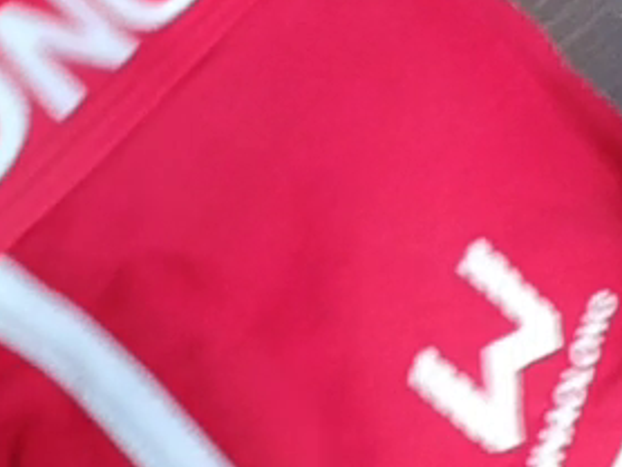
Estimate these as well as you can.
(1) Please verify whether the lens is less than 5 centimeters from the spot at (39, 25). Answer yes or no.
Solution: No.
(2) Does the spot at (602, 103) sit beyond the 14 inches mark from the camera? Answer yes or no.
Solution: No.
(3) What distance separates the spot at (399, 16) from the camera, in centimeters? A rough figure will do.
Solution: 15
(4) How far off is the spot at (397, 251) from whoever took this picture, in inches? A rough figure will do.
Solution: 6
